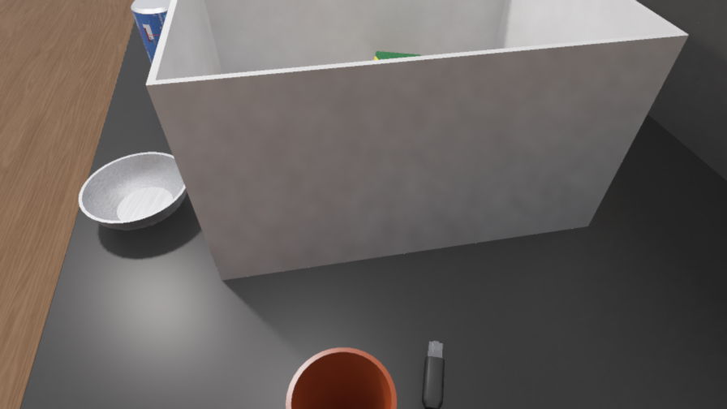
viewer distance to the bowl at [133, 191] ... 0.537 m
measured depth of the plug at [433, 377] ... 0.369 m
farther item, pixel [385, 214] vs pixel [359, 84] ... pixel [385, 214]
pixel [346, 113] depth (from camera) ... 0.340 m
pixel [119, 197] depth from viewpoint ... 0.527 m
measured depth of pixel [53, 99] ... 2.054 m
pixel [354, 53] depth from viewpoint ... 0.624 m
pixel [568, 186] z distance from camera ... 0.447 m
